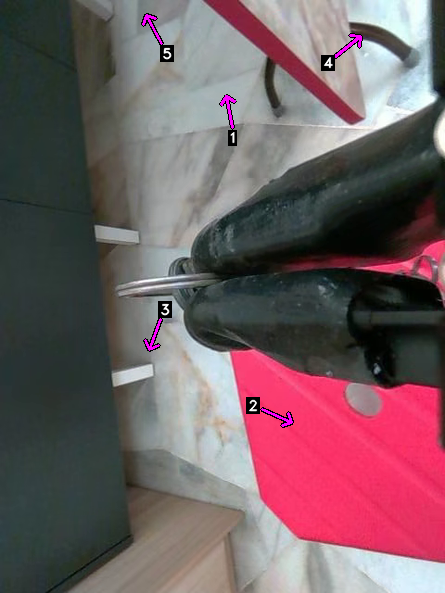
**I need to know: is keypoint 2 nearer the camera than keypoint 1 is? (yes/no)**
Yes.

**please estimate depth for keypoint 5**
Approximately 105.7 centimeters.

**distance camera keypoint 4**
About 60.0 centimeters.

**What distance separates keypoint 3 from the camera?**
Somewhere near 111.4 centimeters.

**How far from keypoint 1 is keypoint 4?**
Looks like 38.2 centimeters.

